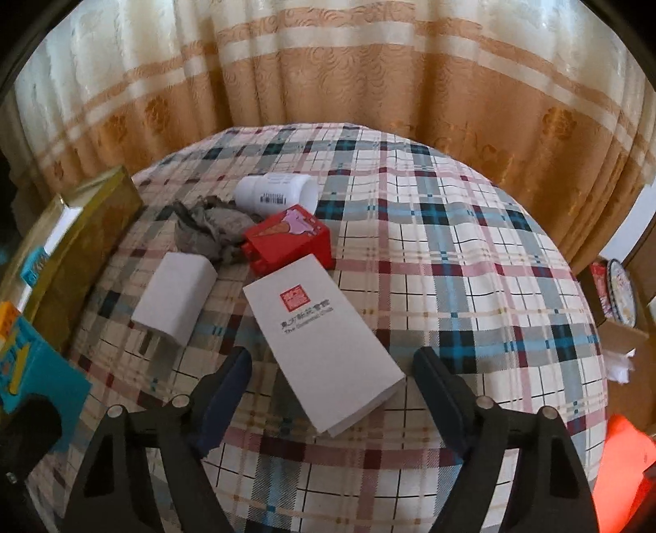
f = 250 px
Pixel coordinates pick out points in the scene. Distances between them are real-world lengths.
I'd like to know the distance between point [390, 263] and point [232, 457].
14.1 cm
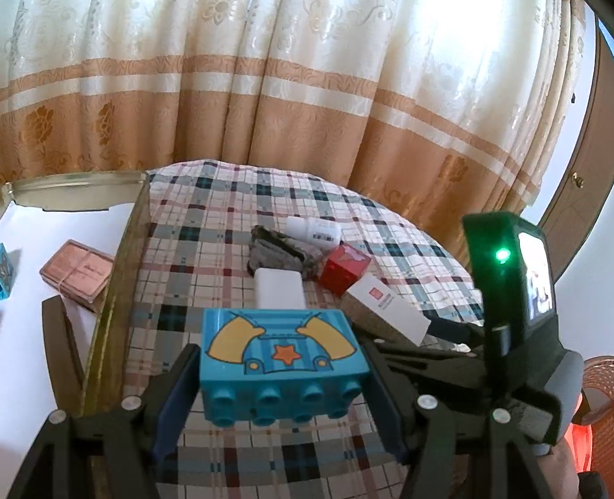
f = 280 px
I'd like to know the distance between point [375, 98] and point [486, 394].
50.6 cm
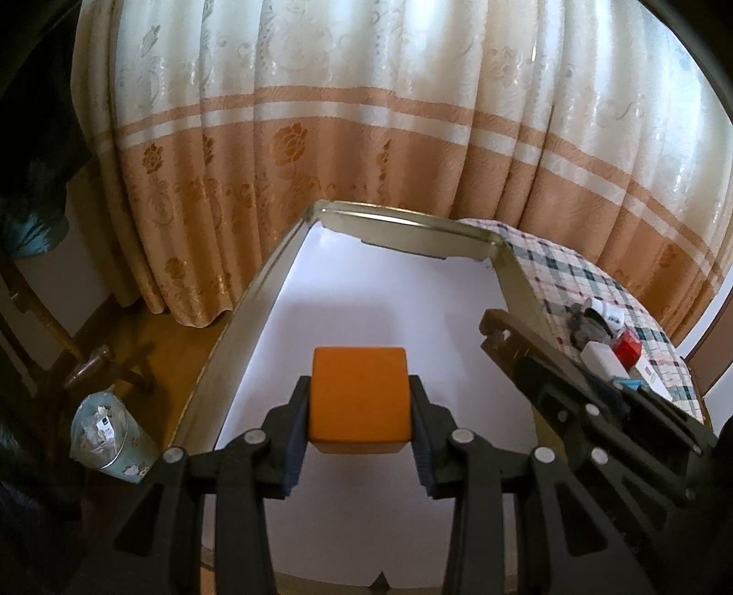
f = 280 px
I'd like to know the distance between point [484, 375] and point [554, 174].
40.1 cm
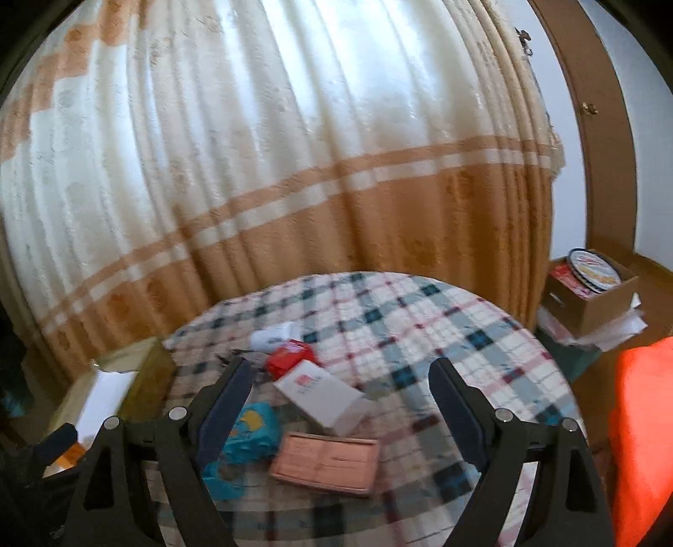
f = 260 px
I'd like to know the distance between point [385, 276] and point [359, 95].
40.0 cm
